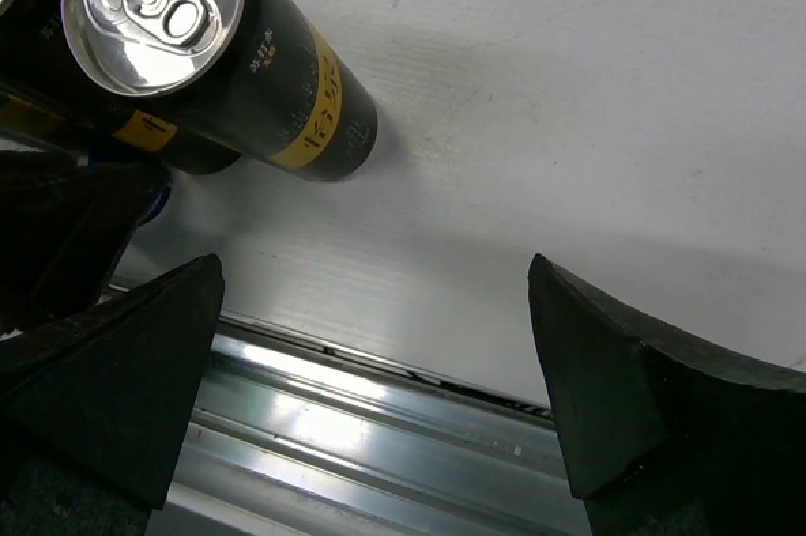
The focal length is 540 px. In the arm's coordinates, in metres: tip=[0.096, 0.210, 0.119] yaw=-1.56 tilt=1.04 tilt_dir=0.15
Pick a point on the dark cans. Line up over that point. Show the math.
Dark cans: pixel (164, 0)
Going straight down, the gripper lands at: (439, 278)
Error right in the picture ~ -0.049 m
Error up in the picture ~ 0.071 m
Picture right, in the arm's axes = (cos(yaw), sin(yaw)) = (cos(-1.56), sin(-1.56)) = (0.011, -1.000)
Picture up, in the arm's axes = (-sin(yaw), cos(yaw)) = (1.000, 0.011)
Move = error right * picture right + error up * picture up = -0.049 * (0.011, -1.000) + 0.071 * (1.000, 0.011) = (0.070, 0.050) m
Goal = tip + move = (0.096, 0.210) + (0.070, 0.050) = (0.166, 0.260) m
Length of the move = sqrt(0.070**2 + 0.050**2) = 0.086 m
Lined up before moving (within 0.02 m)? 0.086 >= 0.02, so no
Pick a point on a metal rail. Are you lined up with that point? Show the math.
Metal rail: pixel (354, 441)
Going straight down, the gripper lands at: (439, 278)
Error right in the picture ~ -0.042 m
Error up in the picture ~ -0.079 m
Picture right, in the arm's axes = (cos(yaw), sin(yaw)) = (cos(-1.56), sin(-1.56)) = (0.011, -1.000)
Picture up, in the arm's axes = (-sin(yaw), cos(yaw)) = (1.000, 0.011)
Move = error right * picture right + error up * picture up = -0.042 * (0.011, -1.000) + (-0.079) * (1.000, 0.011) = (-0.079, 0.041) m
Goal = tip + move = (0.096, 0.210) + (-0.079, 0.041) = (0.017, 0.251) m
Length of the move = sqrt((-0.079)**2 + 0.041**2) = 0.089 m
Lined up (within 0.02 m)? 0.089 >= 0.02, so no
